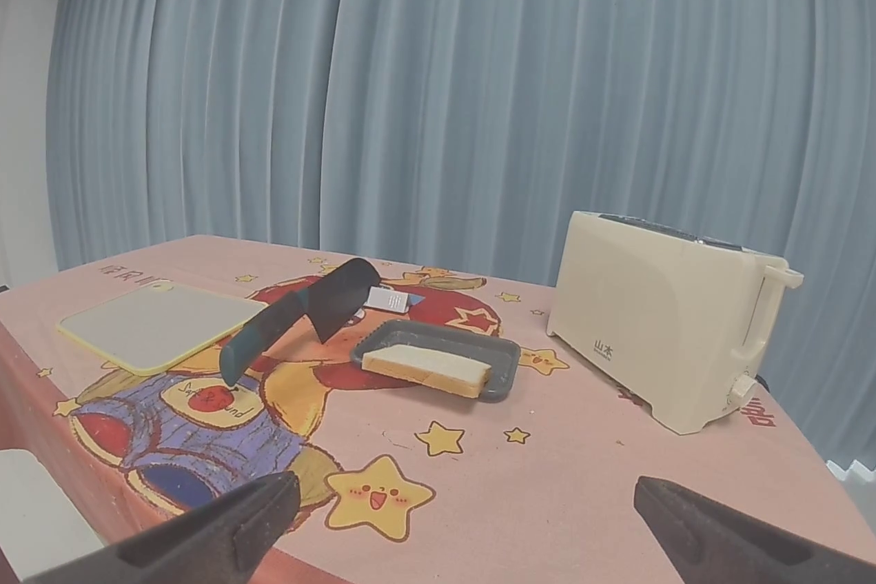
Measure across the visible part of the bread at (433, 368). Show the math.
Actual size ~ 10.1 cm
Endpoints: (371, 351), (485, 382)
Apparent size = sqrt((485 - 371)**2 + (382 - 351)**2) = 118 px
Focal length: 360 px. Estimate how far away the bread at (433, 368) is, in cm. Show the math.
Distance from the camera = focal length * actual size / apparent size = 360 * 10.1 / 118 = 30.8 cm
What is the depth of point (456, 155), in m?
1.083
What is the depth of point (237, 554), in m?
0.062
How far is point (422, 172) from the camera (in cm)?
113.3
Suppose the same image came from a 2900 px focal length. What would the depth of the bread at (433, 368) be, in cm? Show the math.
Distance from the camera = focal length * actual size / apparent size = 2900 * 10.1 / 118 = 248.2 cm
